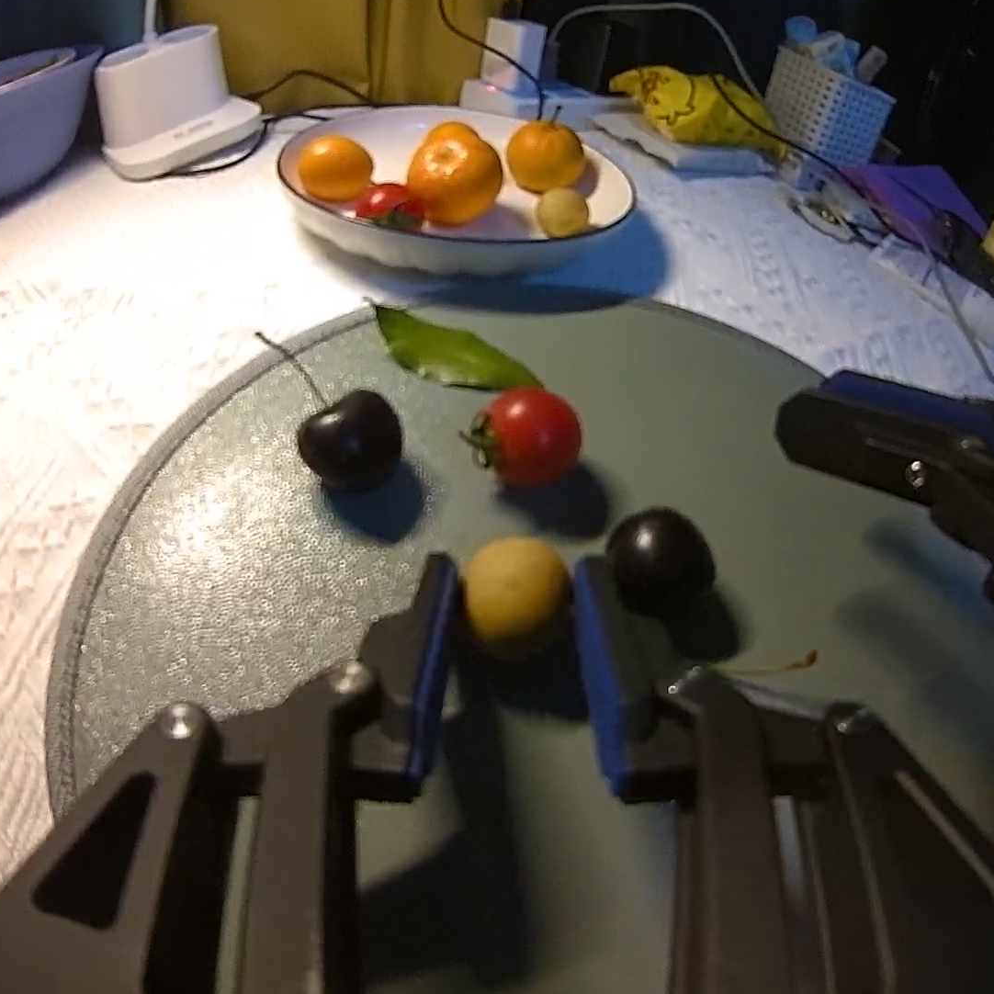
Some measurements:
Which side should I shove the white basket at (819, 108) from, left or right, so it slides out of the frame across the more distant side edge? Right.
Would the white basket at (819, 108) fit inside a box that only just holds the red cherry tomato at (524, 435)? No.
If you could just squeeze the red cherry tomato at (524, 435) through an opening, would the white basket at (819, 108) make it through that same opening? No.
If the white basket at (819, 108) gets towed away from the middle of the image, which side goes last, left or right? Left.
